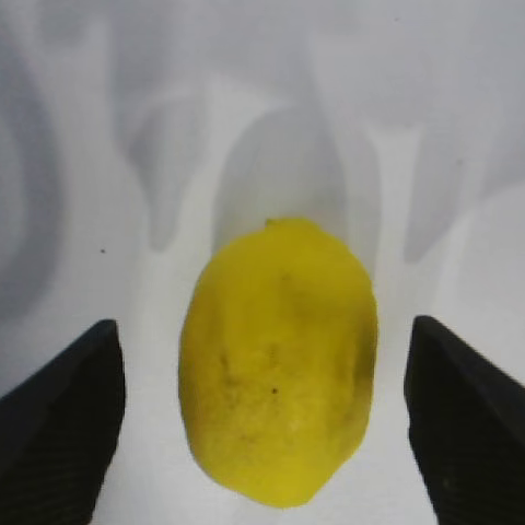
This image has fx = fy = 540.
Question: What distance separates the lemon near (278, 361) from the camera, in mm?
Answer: about 107 millimeters

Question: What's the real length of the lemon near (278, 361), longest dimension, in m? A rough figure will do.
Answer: about 0.06 meters

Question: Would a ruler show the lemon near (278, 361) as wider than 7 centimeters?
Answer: no

